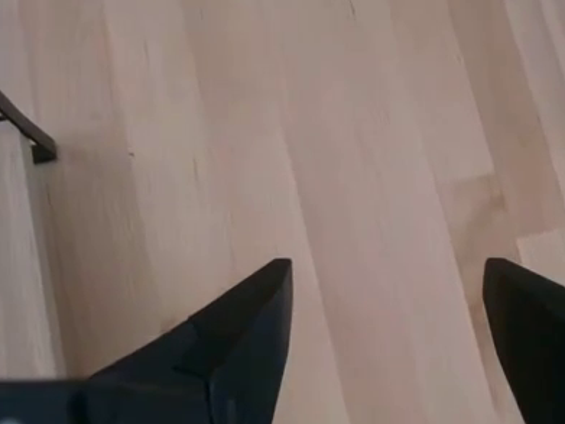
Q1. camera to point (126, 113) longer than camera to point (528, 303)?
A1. Yes.

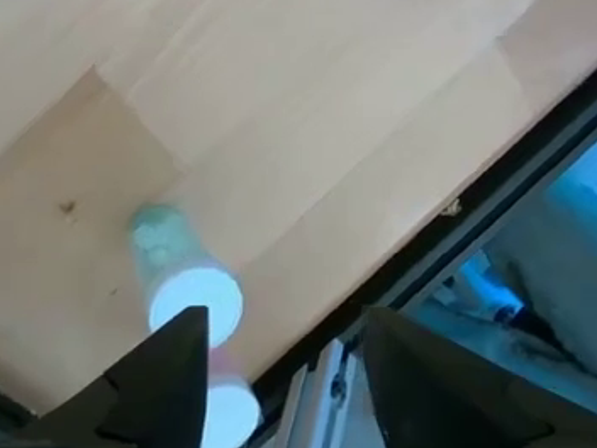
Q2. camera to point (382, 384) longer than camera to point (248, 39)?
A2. No.

